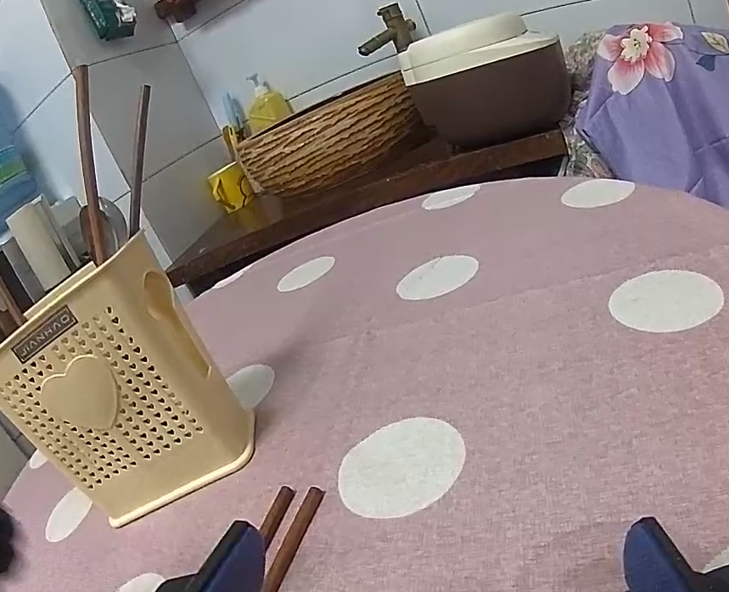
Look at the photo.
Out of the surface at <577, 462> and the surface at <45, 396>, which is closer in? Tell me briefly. Going with the surface at <577, 462>.
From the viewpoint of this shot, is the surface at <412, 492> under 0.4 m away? Yes.
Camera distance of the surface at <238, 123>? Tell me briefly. Depth: 1.267 m.
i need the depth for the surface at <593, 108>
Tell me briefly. The surface at <593, 108> sits about 0.660 m away.
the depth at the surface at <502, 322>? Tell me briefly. Its depth is about 0.325 m.
